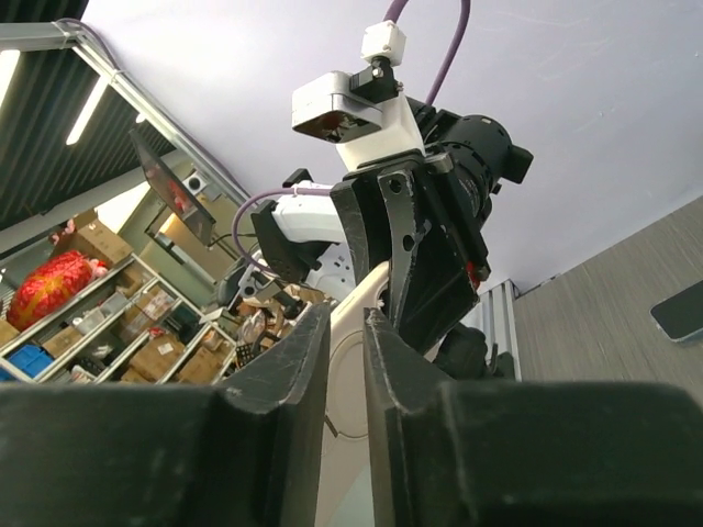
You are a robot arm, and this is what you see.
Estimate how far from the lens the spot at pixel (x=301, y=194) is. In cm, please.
50.0 centimeters.
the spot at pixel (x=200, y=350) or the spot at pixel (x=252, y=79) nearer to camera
The spot at pixel (x=252, y=79).
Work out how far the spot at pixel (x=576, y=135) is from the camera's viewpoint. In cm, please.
69.6 centimeters.
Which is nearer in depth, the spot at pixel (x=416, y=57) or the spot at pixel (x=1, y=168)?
The spot at pixel (x=416, y=57).
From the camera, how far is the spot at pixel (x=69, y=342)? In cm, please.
345.2 centimeters.
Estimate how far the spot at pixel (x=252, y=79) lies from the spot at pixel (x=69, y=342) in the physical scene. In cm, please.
354.6 centimeters.
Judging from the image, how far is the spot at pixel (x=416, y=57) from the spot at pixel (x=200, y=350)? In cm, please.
395.0 centimeters.
